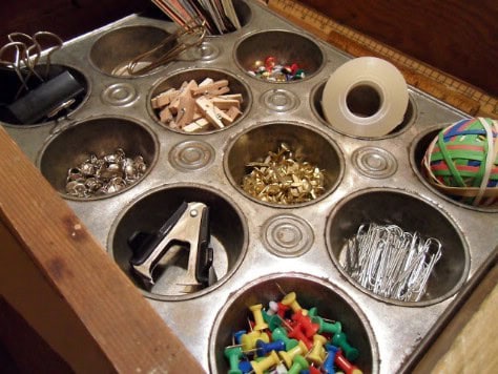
Operator: Edge to edge, how wide is the pile of paper clips at (392, 261)? Tell me briefly.
Robot: Somewhere near 4.8 centimetres.
Operator: Roughly how far is the pile of paper clips at (392, 261) from the muffin tin cup at (408, 222) in the actual scene? Tell me briefly.
Robot: Roughly 2.5 centimetres.
Operator: Could you tell me the width of the muffin tin cup at (408, 222)? Answer in a sentence.
Robot: It's about 7.9 centimetres across.
Operator: Would the roll of white tape at (365, 98) make it through a 7.3 centimetres-wide passage?
Robot: Yep
